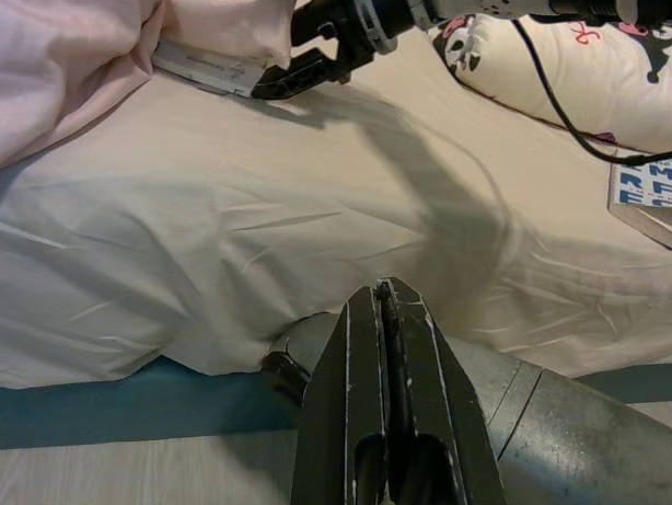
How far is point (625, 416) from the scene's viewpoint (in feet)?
0.846

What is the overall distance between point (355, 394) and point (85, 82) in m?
0.334

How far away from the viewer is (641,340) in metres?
0.546

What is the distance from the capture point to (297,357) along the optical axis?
39.6cm

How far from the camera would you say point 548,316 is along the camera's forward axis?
47.3cm

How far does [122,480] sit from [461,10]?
0.636 m

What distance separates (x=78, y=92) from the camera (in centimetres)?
31.1

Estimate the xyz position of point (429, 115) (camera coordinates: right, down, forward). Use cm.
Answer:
(10.8, -15.7, 50.2)

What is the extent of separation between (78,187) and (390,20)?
250 millimetres

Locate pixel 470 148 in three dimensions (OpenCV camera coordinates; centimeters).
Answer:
(14.6, -11.3, 47.4)

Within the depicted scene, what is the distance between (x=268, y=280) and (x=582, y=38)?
1.950 ft

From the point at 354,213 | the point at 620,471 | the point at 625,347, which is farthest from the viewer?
the point at 625,347

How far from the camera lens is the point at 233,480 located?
0.591m

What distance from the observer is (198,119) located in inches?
14.21

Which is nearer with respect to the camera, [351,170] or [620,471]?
[620,471]

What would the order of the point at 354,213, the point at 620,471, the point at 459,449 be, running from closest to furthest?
the point at 459,449 < the point at 620,471 < the point at 354,213

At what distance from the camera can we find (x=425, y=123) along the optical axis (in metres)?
0.483

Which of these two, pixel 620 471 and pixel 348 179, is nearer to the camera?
pixel 620 471

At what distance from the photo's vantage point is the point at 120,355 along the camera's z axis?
39.6 centimetres

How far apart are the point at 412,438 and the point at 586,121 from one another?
2.372 ft

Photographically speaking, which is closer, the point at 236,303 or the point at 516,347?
the point at 236,303

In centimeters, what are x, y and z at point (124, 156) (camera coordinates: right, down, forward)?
(-15.2, -7.0, 32.2)

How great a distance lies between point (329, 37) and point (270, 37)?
46 mm
